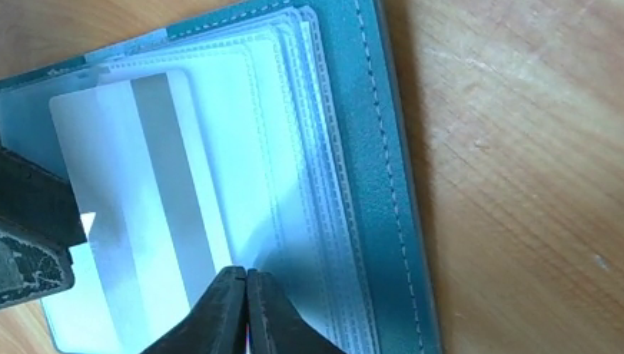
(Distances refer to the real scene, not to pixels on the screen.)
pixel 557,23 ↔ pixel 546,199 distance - 3 cm
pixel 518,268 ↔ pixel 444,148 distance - 3 cm
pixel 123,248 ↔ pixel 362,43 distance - 10 cm
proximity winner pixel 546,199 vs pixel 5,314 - pixel 546,199
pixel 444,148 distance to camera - 12 cm
